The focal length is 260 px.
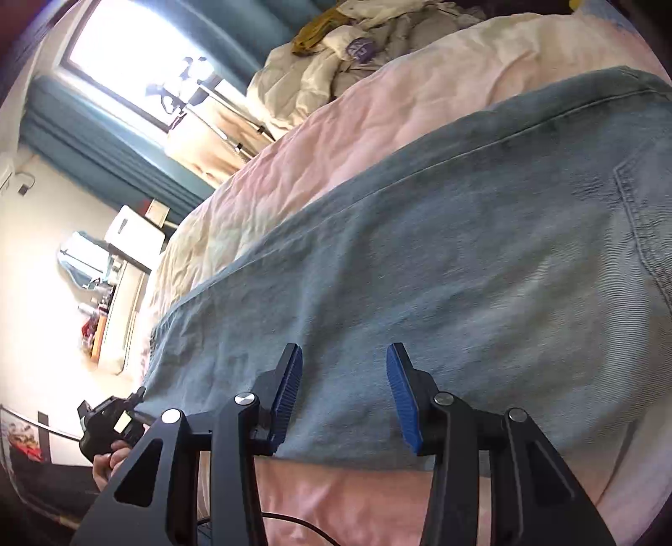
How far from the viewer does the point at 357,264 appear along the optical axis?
8.34 inches

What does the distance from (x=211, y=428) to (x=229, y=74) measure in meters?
1.471

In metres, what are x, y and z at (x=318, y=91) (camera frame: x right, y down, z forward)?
(-0.077, -0.642, 0.693)

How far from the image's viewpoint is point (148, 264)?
1053mm

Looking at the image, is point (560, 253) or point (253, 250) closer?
point (560, 253)

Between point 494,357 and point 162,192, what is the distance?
1.962 meters

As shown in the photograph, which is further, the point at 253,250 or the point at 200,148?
the point at 200,148

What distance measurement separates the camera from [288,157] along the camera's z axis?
379 millimetres

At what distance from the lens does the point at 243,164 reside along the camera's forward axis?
1222mm

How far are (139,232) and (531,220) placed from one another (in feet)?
5.073

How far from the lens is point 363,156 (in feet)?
0.949

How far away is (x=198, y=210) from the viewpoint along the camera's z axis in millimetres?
532

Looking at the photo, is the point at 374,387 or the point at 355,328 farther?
the point at 355,328

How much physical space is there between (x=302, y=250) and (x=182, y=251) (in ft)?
1.294

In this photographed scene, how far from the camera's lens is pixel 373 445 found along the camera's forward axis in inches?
5.98

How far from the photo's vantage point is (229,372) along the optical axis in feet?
0.873

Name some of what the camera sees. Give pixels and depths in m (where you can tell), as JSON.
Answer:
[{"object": "back pocket", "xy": [642, 235]}, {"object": "jeans", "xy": [420, 272], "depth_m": 0.175}]

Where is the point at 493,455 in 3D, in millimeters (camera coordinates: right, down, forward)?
(51, 57, 61)
